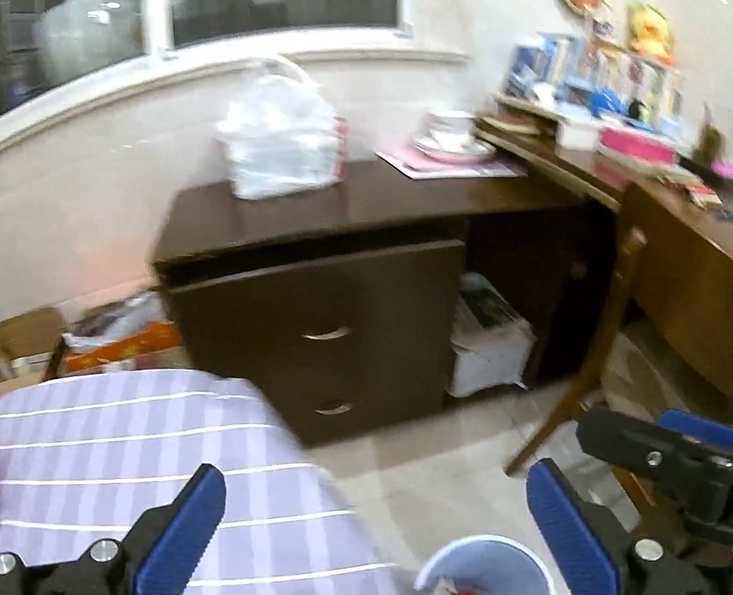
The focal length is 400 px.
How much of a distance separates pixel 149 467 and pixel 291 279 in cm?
48.2

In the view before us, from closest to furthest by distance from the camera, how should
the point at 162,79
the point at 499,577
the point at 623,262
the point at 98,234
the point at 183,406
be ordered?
the point at 183,406 → the point at 623,262 → the point at 499,577 → the point at 162,79 → the point at 98,234

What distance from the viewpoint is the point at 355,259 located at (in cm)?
70.4

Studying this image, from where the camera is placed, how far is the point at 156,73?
0.763 metres

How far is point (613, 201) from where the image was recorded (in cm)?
60.3

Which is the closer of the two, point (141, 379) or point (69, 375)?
point (141, 379)

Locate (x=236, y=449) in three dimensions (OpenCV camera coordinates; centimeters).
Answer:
(-9.0, 10.2, 25.0)

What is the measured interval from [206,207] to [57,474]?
26.42 inches

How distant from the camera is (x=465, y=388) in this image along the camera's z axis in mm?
1080

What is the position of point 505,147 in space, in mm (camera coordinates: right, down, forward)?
(339, -385, 916)

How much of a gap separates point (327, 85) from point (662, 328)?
90.3 cm

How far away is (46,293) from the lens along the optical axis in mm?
943

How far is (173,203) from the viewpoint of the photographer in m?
0.851

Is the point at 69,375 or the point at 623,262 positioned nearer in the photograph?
the point at 623,262

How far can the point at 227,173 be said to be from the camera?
962 mm

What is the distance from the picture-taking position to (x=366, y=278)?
736 mm

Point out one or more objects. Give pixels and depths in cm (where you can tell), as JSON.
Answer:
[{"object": "checked tablecloth", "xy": [215, 455]}, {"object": "bin", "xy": [496, 594], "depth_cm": 62.1}]

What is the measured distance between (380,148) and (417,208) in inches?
15.45
